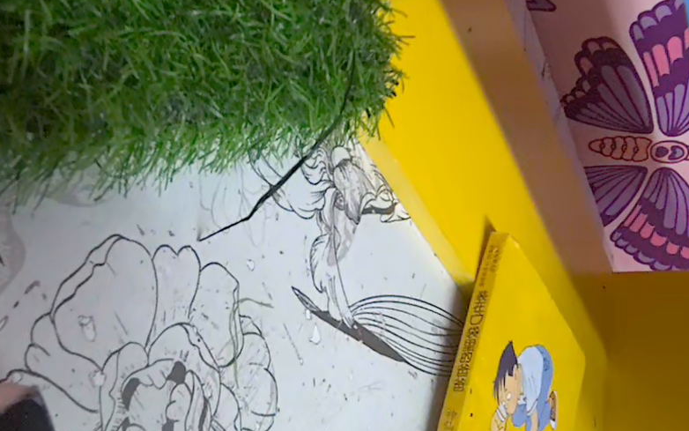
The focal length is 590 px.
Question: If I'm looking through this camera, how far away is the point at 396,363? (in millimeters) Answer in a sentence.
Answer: From the viewpoint of this photo, the point at 396,363 is 301 mm away.

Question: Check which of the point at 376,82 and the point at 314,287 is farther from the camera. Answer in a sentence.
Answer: Of the point at 376,82 and the point at 314,287, the more distant from the viewpoint is the point at 314,287.

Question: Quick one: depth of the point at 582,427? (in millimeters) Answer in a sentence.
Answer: The range from the camera to the point at 582,427 is 530 mm.

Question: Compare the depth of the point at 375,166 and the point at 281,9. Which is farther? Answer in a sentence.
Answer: For the point at 375,166 versus the point at 281,9, the deeper object is the point at 375,166.

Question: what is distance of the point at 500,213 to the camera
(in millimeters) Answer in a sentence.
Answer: The point at 500,213 is at a depth of 407 mm.

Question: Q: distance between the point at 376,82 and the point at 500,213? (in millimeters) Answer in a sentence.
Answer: The segment joining the point at 376,82 and the point at 500,213 has a length of 217 mm.

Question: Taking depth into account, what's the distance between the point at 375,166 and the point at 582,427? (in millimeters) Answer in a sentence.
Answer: The direct distance between the point at 375,166 and the point at 582,427 works out to 348 mm.

